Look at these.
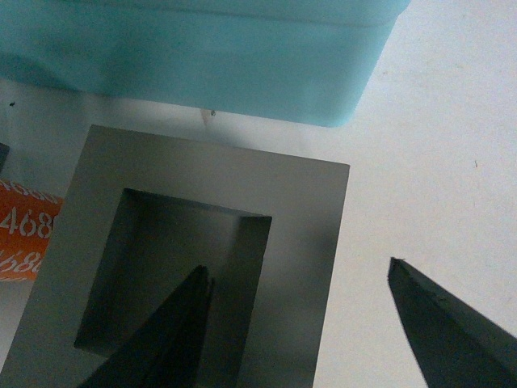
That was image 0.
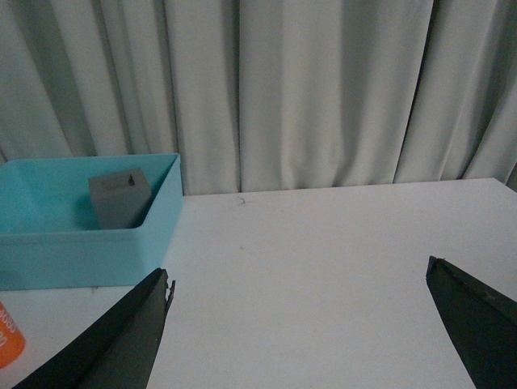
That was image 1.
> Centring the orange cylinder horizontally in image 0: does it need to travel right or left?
Right
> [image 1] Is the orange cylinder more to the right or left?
Left
